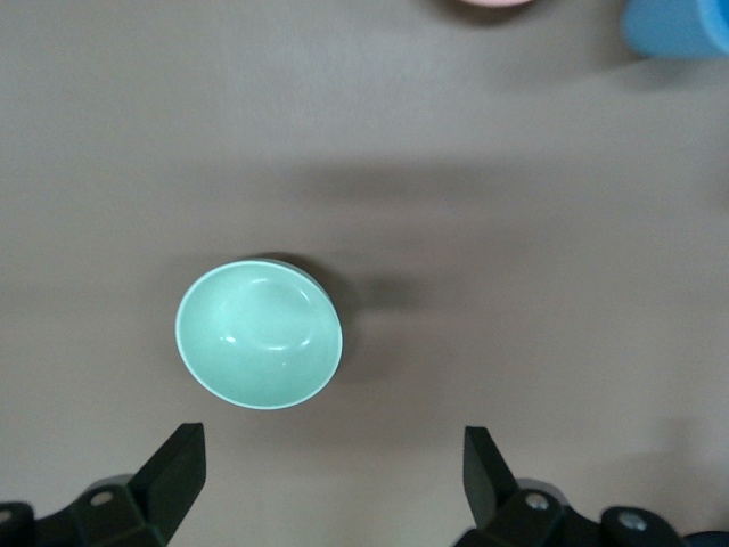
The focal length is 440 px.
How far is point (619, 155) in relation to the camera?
0.349 m

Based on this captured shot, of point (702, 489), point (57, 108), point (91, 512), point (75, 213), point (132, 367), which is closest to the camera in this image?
point (91, 512)

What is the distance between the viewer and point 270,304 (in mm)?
396

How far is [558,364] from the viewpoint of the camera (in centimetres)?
41.5

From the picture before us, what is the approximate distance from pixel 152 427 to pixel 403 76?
414 millimetres

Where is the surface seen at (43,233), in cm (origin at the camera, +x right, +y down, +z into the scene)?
(-28.2, -3.7, 38.1)

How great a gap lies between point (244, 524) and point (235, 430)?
132 millimetres

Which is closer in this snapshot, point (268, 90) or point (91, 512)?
point (91, 512)

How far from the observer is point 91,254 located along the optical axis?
1.270 feet

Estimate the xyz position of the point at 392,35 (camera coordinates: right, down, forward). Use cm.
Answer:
(1.8, -17.7, 32.3)

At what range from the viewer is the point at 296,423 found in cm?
44.7

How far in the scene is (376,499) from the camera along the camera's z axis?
0.478 m

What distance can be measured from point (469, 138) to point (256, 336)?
253 mm

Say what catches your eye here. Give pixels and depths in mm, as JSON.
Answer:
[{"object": "green bowl", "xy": [260, 332], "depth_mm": 406}]

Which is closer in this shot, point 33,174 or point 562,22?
point 562,22

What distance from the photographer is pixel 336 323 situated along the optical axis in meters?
0.383

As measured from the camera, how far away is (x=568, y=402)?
430 millimetres

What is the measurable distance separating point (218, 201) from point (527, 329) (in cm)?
29.6
